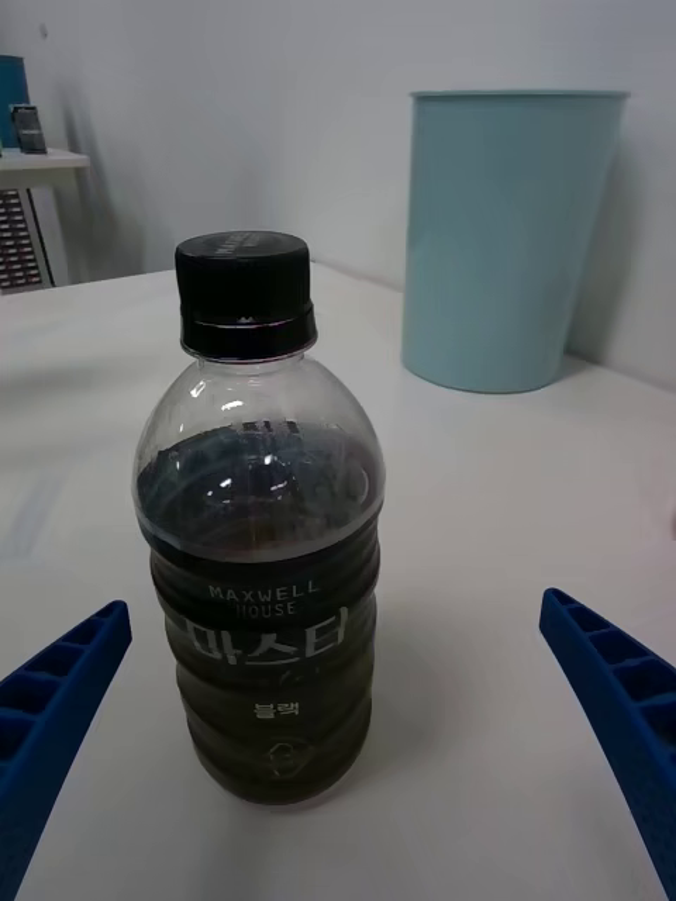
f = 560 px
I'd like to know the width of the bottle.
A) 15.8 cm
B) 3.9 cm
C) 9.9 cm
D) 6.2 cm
D
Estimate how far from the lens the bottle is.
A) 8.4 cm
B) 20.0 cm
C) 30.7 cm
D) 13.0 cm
D
